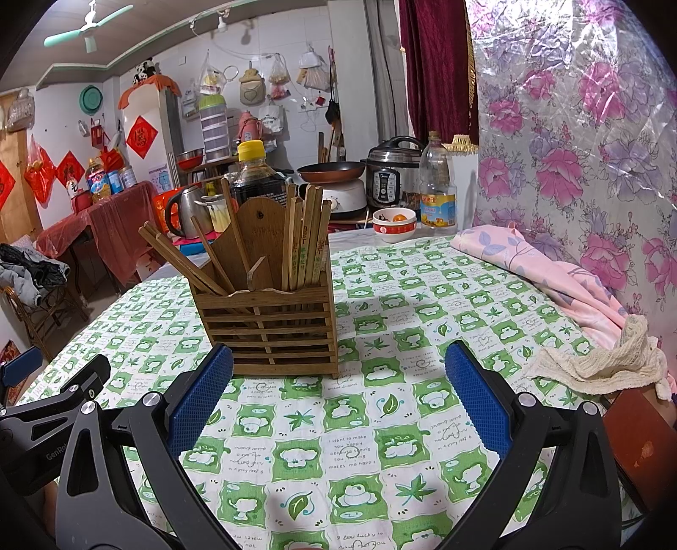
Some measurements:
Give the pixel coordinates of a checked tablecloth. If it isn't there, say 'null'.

381,423

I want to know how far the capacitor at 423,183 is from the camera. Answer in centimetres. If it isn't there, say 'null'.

null

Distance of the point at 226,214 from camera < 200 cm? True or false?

true

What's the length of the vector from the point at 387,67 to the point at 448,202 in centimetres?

about 184.6 cm

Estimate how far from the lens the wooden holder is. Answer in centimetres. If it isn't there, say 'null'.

about 25.3 cm

